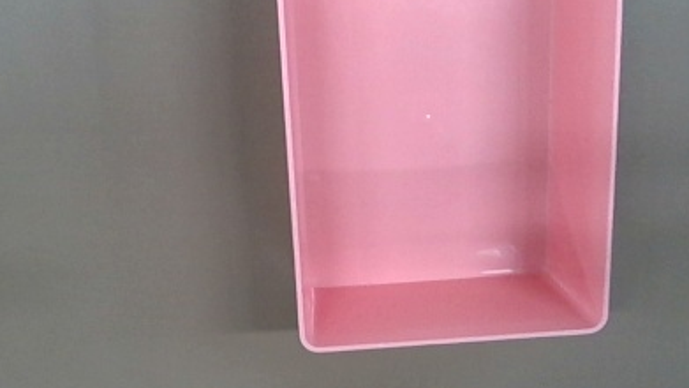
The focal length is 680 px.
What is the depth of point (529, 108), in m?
0.585
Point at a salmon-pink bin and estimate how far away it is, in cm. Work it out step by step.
Pixel: (451, 36)
Edges: (287, 136), (615, 116)
Size in pixels = √((615 − 287)² + (136 − 116)²) = 329 px
True size ≈ 25.7 cm
Depth = focal length × true size / size in pixels = 680 × 25.7 / 329 = 53.1 cm
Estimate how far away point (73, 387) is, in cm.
64.2
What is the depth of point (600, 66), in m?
0.506
